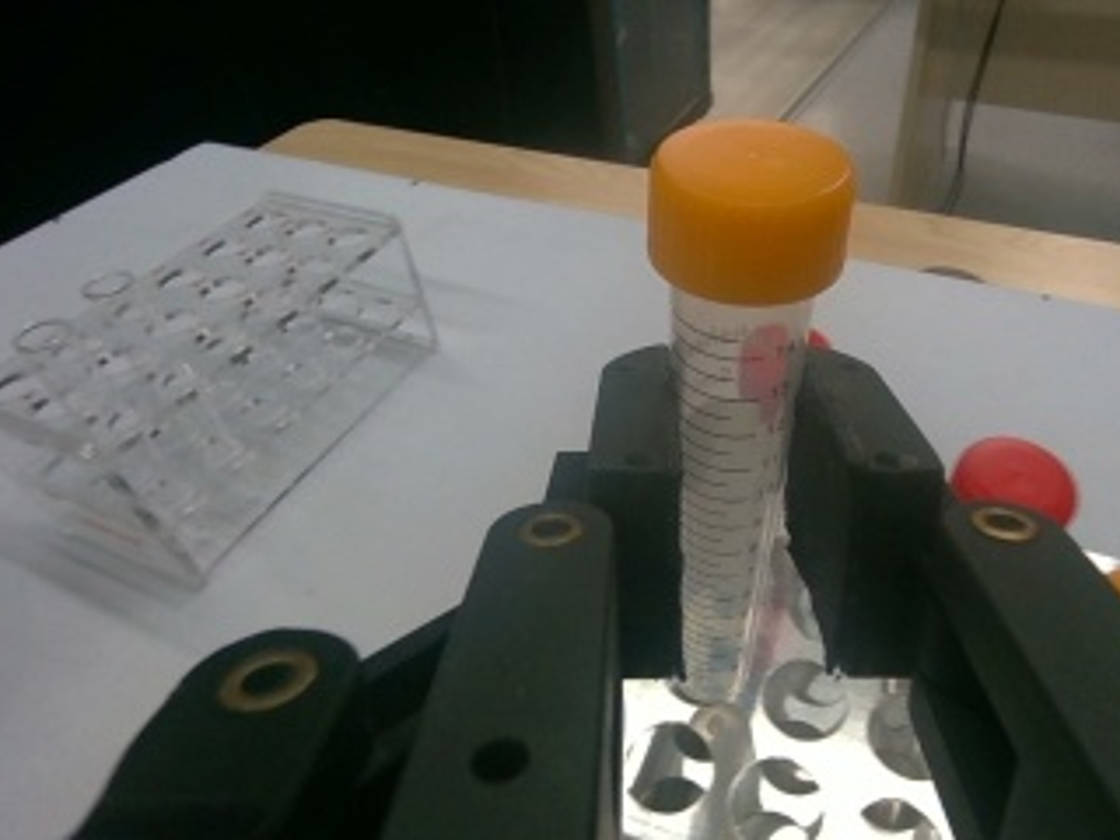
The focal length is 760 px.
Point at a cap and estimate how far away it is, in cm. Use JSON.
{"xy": [754, 176], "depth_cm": 6.6}
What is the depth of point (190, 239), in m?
0.47
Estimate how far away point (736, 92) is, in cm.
240.1
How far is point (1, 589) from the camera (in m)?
0.29
